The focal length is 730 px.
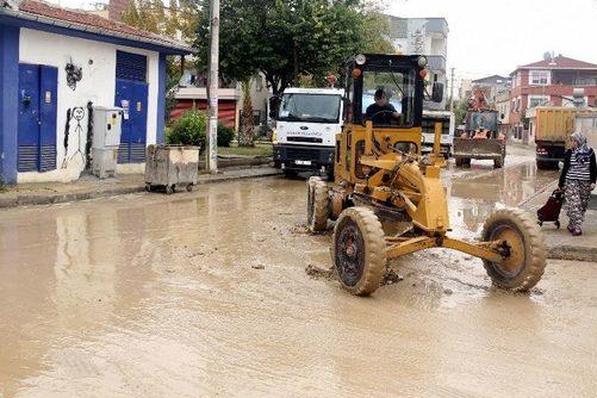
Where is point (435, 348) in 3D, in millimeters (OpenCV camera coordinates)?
(1058, 1154, 5611)

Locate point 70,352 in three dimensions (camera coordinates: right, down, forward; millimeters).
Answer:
(-1641, 1104, 5267)

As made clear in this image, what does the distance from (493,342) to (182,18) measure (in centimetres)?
2744

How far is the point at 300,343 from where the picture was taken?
18.4 feet

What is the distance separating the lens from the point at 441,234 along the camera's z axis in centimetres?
749

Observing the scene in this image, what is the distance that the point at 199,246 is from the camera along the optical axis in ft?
32.1

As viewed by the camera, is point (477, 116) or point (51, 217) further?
point (477, 116)

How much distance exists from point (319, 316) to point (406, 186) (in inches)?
99.6

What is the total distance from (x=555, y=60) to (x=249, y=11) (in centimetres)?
5440

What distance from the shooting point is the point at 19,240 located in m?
9.86

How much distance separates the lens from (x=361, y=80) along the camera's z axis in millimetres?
10168

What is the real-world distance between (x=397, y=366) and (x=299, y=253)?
14.4ft

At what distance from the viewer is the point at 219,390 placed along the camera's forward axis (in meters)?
4.62

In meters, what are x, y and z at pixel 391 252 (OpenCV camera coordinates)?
(0.91, 0.52, 7.13)

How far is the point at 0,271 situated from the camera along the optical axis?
7887 millimetres

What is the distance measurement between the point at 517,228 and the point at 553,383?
2793 mm

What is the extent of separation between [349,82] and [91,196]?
711 centimetres

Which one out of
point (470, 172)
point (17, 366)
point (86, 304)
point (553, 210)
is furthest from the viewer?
point (470, 172)

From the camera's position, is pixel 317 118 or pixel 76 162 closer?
pixel 76 162

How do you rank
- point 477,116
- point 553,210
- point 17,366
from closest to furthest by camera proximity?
1. point 17,366
2. point 553,210
3. point 477,116

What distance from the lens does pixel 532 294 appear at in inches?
296

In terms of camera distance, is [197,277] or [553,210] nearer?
[197,277]

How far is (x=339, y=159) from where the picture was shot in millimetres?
11230
